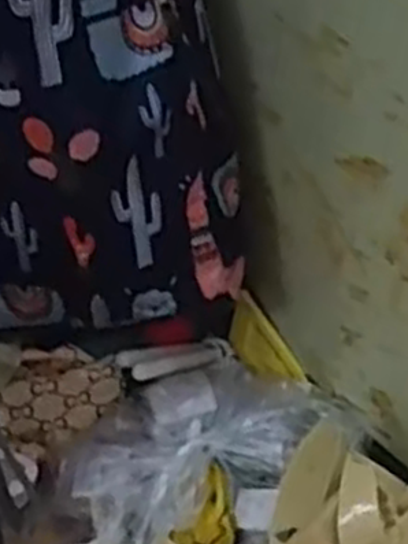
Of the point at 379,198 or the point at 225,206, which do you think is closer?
the point at 379,198

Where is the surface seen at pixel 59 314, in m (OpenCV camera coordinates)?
(-0.083, 0.025, 0.593)

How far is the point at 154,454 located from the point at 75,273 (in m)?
0.110

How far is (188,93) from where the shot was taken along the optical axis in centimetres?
56.2

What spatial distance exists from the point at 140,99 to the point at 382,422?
22.6 cm

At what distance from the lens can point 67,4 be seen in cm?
51.4

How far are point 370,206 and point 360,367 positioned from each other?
4.14 inches

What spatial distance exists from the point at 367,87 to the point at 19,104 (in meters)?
0.173

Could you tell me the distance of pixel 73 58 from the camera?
20.53 inches

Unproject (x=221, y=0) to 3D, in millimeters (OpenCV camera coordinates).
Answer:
(10, -155, 606)

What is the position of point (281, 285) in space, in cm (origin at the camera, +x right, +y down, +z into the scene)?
(5.0, 0.9, 66.0)

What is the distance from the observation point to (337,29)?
0.517 m

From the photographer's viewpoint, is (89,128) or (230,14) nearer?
(89,128)

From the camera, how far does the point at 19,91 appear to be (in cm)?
52.0

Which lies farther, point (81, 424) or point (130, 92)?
point (81, 424)

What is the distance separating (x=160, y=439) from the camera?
0.596m

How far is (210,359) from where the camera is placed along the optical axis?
676mm

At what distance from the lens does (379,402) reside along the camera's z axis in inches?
23.03

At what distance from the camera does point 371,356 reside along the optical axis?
585 millimetres

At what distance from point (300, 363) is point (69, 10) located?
0.872 ft
